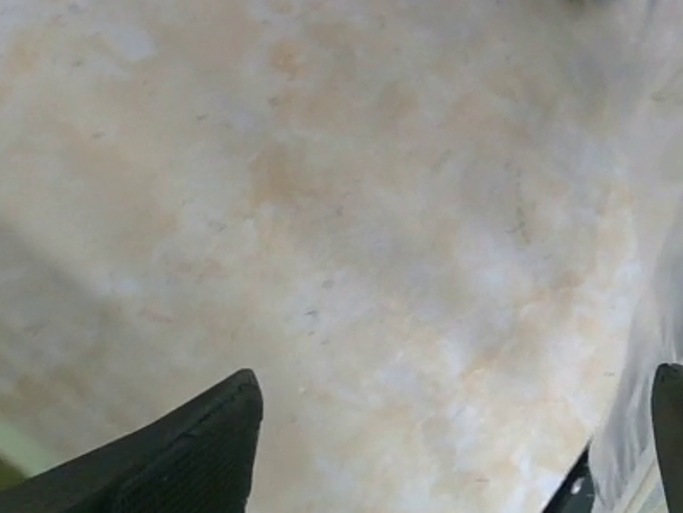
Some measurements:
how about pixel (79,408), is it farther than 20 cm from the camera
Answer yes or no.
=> Yes
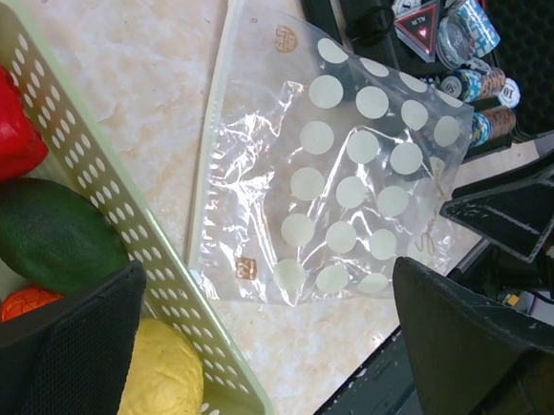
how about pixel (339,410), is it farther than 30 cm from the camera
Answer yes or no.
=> Yes
